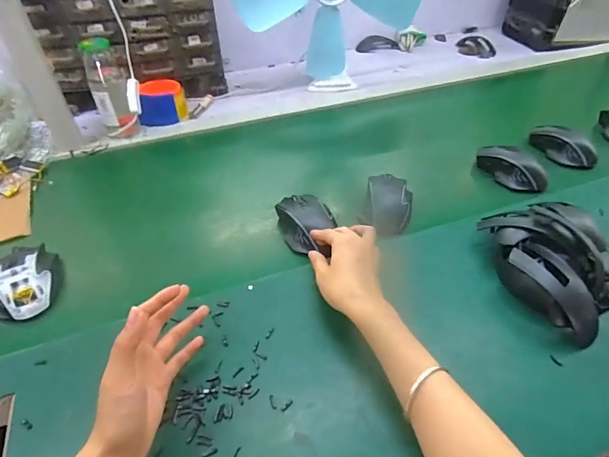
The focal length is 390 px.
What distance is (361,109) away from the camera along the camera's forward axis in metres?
0.852

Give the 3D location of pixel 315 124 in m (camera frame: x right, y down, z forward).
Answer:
(0.025, -0.224, 0.853)

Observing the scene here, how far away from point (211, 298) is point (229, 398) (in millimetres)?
125

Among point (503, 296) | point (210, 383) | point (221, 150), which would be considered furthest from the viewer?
point (221, 150)

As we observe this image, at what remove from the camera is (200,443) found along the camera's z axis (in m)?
0.361

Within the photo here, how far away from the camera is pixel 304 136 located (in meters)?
0.860

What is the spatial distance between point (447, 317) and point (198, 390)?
0.988 ft

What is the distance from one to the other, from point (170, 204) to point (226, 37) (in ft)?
1.484

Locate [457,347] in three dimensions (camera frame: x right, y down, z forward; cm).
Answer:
(17.9, 13.9, 46.1)

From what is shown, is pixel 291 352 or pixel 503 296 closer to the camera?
pixel 291 352

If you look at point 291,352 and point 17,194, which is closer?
point 291,352

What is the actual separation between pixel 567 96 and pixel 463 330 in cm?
97.1

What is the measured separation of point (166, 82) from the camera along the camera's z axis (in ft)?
2.517

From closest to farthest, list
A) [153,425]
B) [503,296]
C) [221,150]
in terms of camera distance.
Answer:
1. [153,425]
2. [503,296]
3. [221,150]

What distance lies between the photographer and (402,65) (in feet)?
3.163

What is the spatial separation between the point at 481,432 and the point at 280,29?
3.130 feet

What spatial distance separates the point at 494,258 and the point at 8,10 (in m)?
0.743

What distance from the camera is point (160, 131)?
2.517ft

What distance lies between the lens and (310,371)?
40.9cm

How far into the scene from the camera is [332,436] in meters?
0.364

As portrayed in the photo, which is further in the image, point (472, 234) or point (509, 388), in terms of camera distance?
point (472, 234)

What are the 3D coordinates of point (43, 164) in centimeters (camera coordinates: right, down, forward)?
(-44.4, -10.9, 67.5)

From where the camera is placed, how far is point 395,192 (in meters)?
0.567
